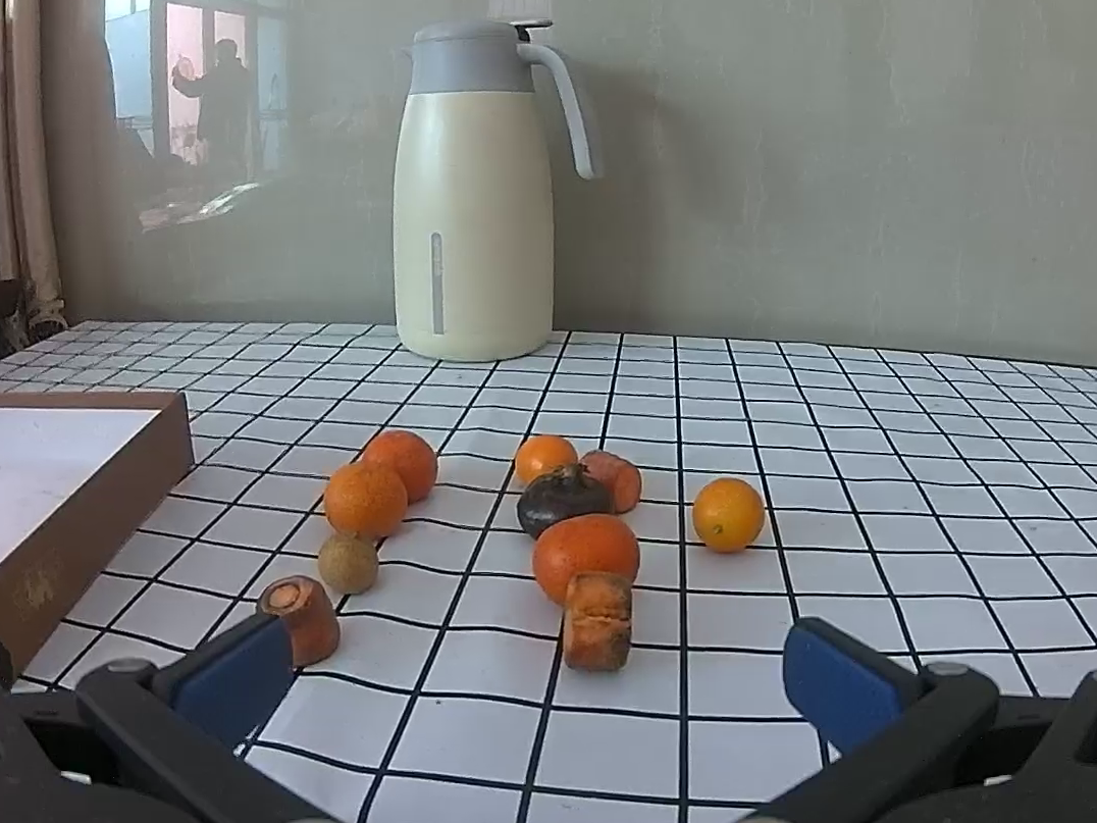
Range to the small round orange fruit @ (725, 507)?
334mm.
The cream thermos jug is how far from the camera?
545mm.
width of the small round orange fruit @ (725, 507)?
33mm.
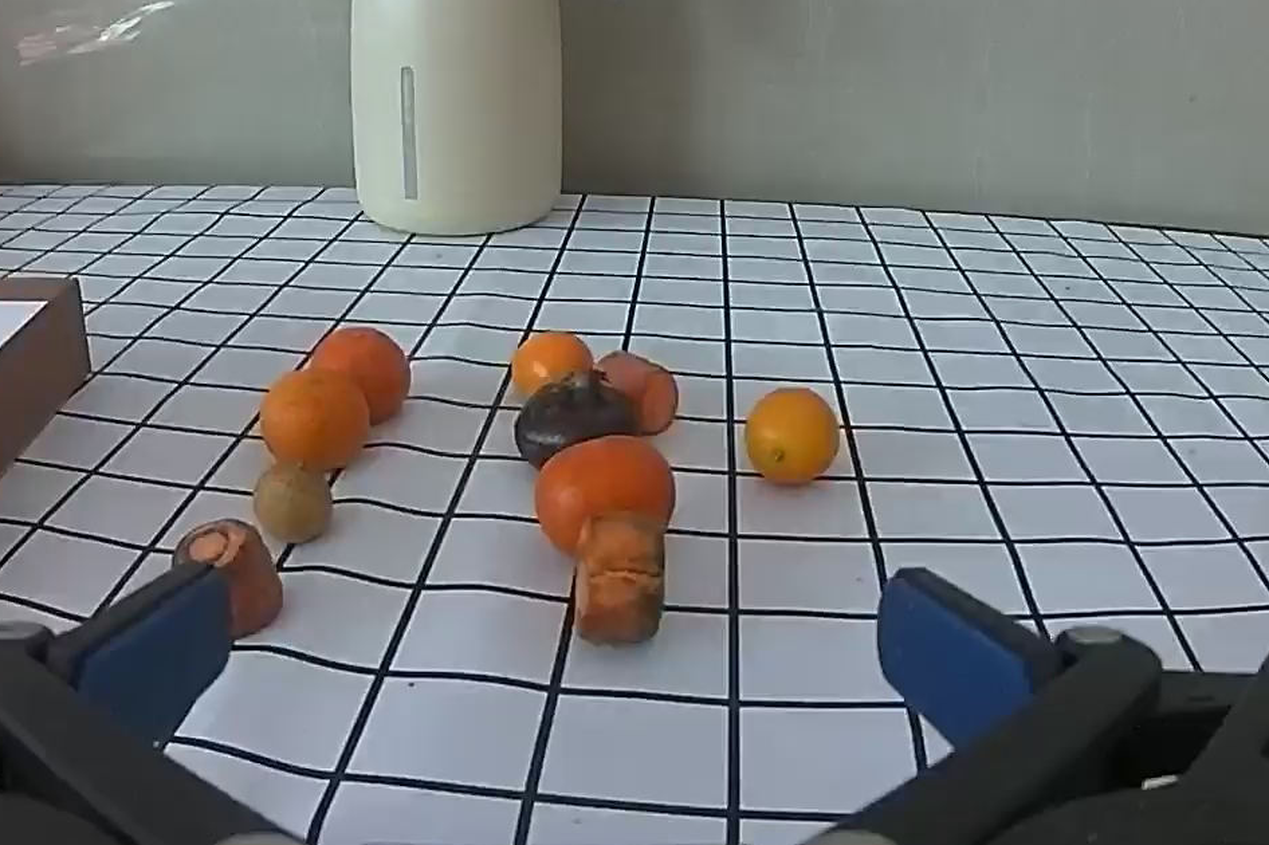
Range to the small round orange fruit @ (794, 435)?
334mm.
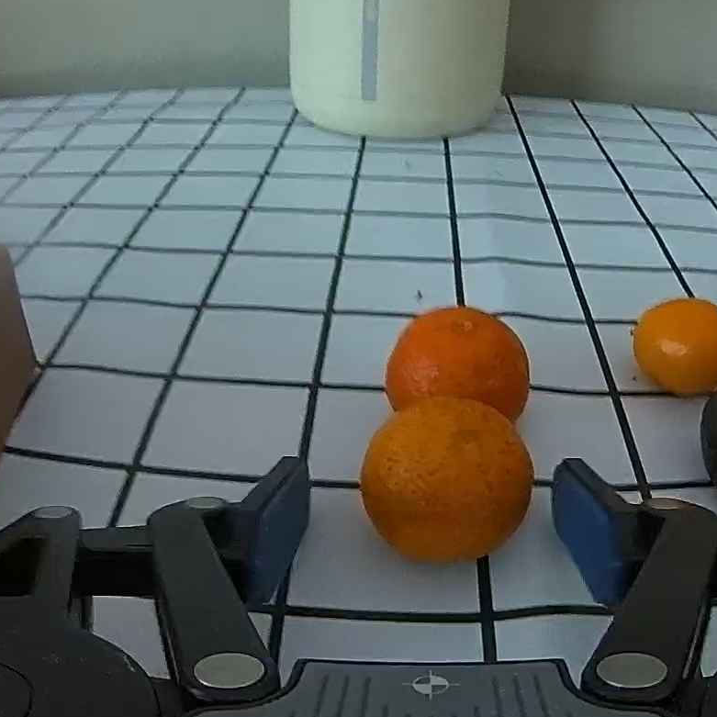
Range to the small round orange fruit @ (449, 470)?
142mm.
